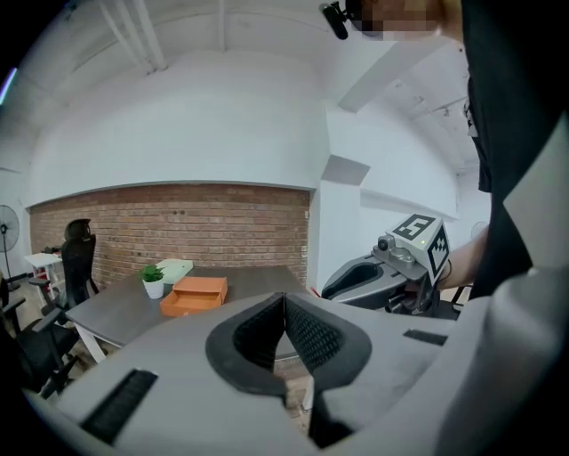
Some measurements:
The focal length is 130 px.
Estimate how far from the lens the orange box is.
542 mm.
